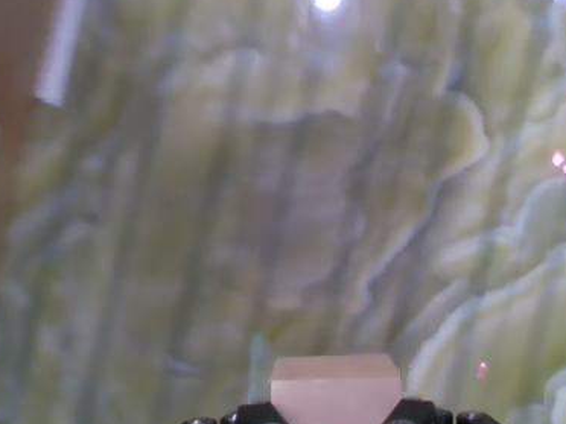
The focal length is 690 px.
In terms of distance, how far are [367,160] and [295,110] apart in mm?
50

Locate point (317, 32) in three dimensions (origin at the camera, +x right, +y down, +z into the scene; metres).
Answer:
(0.020, -0.102, 0.392)

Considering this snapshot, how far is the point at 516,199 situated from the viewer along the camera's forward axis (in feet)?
1.259

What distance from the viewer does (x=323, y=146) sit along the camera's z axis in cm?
39.1

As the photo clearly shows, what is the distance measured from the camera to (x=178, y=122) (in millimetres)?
396

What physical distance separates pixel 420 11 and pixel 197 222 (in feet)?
0.574

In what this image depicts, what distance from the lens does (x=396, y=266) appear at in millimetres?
387

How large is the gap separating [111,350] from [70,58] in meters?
0.165

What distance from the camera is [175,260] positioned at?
39.5 cm

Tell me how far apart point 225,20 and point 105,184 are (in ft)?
0.375

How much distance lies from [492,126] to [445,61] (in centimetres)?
4.6

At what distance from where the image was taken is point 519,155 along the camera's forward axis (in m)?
0.384

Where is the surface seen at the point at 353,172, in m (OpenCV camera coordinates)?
(0.040, -0.023, 0.389)

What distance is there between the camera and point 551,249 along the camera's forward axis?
38.2 cm

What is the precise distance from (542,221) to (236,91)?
0.189 metres

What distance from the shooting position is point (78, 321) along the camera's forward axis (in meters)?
0.398

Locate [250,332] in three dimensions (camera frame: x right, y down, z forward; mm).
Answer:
(-18, 68, 392)

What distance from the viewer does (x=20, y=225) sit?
1.314 feet
